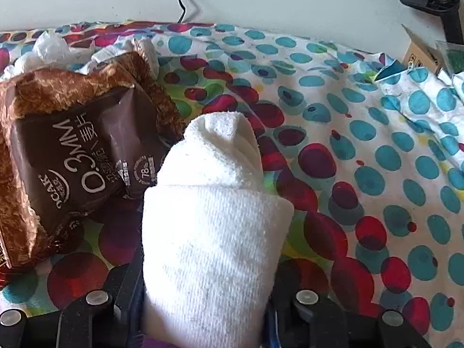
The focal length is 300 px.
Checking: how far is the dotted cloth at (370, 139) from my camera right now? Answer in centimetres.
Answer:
The camera is separated from the dotted cloth at (370, 139) by 20.4 centimetres.
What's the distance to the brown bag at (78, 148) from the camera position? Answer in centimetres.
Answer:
The distance from the camera to the brown bag at (78, 148) is 13.6 centimetres.
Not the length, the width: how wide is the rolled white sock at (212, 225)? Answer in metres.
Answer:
The rolled white sock at (212, 225) has a width of 0.045 metres.
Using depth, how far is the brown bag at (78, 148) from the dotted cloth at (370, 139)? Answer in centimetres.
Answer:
The distance from the brown bag at (78, 148) to the dotted cloth at (370, 139) is 20.5 centimetres.
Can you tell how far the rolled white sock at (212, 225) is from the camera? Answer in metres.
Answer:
In camera coordinates, the rolled white sock at (212, 225) has a depth of 0.081 metres.
